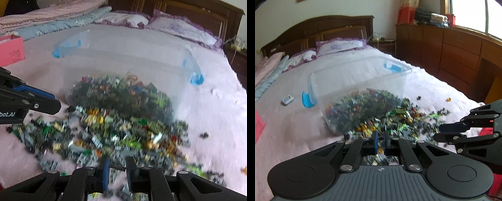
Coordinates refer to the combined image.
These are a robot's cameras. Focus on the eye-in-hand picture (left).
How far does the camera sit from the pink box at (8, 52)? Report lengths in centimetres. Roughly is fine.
roughly 53 centimetres
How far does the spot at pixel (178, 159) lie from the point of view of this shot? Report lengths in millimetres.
roughly 282 millimetres
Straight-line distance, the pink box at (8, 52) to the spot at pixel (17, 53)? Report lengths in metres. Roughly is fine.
roughly 0.04 metres
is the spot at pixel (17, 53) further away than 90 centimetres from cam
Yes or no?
no
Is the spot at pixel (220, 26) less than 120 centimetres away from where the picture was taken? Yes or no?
no
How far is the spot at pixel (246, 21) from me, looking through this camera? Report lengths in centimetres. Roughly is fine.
roughly 149 centimetres
